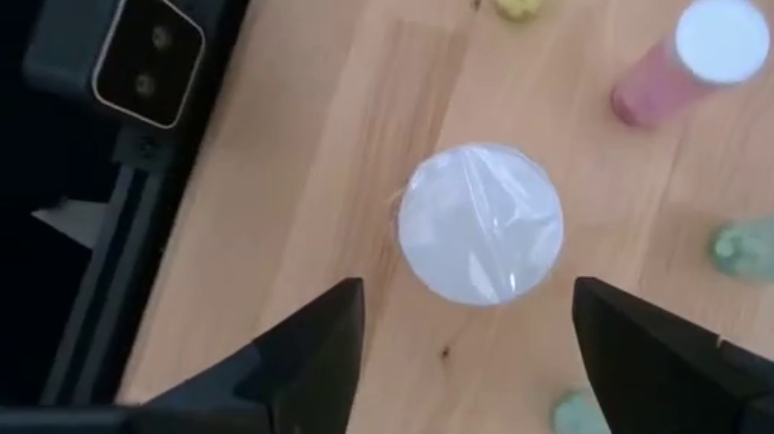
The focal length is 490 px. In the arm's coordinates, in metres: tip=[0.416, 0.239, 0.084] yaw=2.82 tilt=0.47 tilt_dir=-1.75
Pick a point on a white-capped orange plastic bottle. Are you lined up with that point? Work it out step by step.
White-capped orange plastic bottle: pixel (483, 226)
Where the gripper would land: (471, 299)
Offset right in the image: about 0.003 m
Offset up in the image: about 0.019 m
Image right, in the arm's axes = (cos(yaw), sin(yaw)) = (cos(2.82), sin(2.82)) = (-0.949, 0.316)
Image up, in the arm's axes = (-sin(yaw), cos(yaw)) = (-0.316, -0.949)
Move = offset right * image right + offset up * image up = 0.003 * (-0.949, 0.316) + 0.019 * (-0.316, -0.949) = (-0.009, -0.017) m
Goal = tip + move = (0.416, 0.239) + (-0.009, -0.017) = (0.407, 0.222) m
Distance to move = sqrt((-0.009)^2 + (-0.017)^2) = 0.019 m
Lined up (within 0.02 m)? 0.019 < 0.02, so yes
